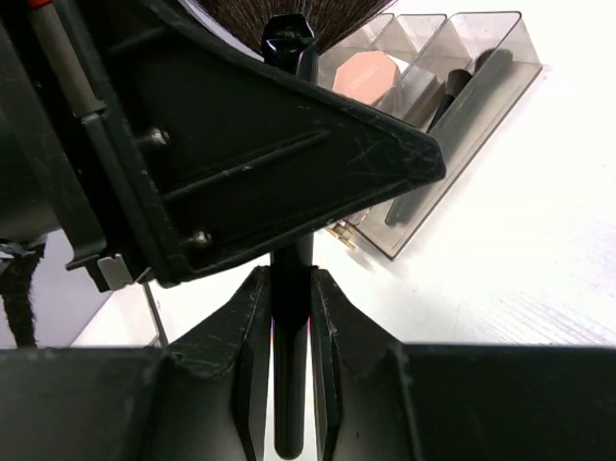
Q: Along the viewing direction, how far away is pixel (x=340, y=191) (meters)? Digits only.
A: 0.123
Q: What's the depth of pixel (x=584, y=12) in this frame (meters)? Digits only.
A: 0.381
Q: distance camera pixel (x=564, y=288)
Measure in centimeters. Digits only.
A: 28.2
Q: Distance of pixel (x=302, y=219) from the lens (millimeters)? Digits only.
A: 124
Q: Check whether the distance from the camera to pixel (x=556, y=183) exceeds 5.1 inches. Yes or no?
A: yes
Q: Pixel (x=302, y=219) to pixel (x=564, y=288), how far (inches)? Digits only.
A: 9.2
